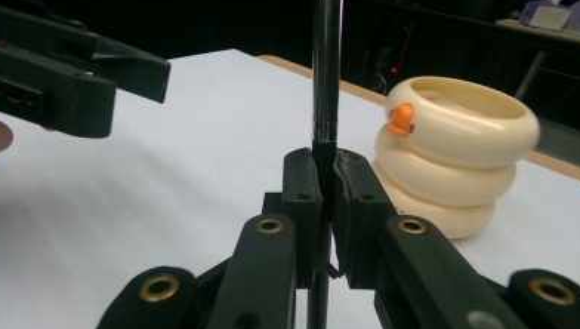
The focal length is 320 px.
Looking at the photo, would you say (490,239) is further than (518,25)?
No

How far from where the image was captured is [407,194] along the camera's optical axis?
0.751ft

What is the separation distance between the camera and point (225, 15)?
1377mm

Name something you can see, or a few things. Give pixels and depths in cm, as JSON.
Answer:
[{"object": "thin dark pen", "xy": [324, 80], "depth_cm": 9.7}]

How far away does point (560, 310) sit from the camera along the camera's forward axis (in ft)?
0.17

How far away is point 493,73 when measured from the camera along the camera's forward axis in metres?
1.45

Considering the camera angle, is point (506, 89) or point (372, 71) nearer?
point (506, 89)

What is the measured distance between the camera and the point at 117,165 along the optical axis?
28.3cm

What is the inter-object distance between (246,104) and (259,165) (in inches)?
5.54

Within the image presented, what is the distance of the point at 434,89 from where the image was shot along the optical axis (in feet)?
0.84

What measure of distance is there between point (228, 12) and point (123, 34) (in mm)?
445

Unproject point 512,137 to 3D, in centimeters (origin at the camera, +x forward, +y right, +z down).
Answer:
(19.0, 13.4, -1.6)

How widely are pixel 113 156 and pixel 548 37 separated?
1.10 meters

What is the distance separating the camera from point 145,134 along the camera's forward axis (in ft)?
1.09

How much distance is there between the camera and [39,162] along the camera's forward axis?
10.81 inches

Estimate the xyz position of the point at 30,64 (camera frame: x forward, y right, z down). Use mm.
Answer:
(110, -87, -34)

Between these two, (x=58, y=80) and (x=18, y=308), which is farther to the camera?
(x=18, y=308)

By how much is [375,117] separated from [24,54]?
1.230 ft
